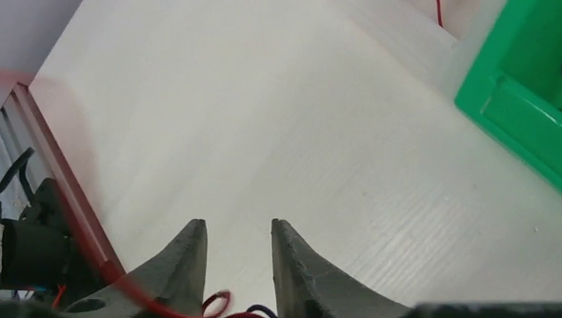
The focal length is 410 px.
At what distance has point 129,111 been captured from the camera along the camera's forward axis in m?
0.405

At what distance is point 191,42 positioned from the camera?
1.262ft

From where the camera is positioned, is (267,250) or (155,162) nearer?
(267,250)

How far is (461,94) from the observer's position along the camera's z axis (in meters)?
0.213

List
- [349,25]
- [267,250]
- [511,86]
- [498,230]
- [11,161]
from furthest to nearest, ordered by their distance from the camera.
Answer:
[11,161], [349,25], [267,250], [498,230], [511,86]

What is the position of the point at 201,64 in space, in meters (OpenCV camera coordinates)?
(-0.072, -0.085, 0.369)

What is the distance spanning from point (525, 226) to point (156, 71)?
0.328 m

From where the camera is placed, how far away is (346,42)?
0.299 meters

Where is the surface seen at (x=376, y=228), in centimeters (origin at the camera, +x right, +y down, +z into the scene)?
(5.6, 4.2, 24.9)

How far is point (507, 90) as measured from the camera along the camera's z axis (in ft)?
0.635

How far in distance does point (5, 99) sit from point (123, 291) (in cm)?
62.2

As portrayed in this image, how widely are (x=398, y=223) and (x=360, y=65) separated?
0.111 meters

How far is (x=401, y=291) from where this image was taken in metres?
0.231

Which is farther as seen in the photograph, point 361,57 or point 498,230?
point 361,57

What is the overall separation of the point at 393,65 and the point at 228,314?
0.201 m

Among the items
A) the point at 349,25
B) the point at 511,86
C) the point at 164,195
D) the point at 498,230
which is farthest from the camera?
the point at 164,195

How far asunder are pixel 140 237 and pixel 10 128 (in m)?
0.330

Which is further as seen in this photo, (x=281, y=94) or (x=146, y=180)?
(x=146, y=180)

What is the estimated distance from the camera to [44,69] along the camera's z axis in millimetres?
526

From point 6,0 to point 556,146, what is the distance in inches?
23.65

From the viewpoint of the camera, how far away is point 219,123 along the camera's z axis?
1.108 ft

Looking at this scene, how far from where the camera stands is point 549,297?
0.656 ft

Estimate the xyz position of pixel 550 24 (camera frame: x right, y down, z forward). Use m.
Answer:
(0.112, -0.056, 0.186)
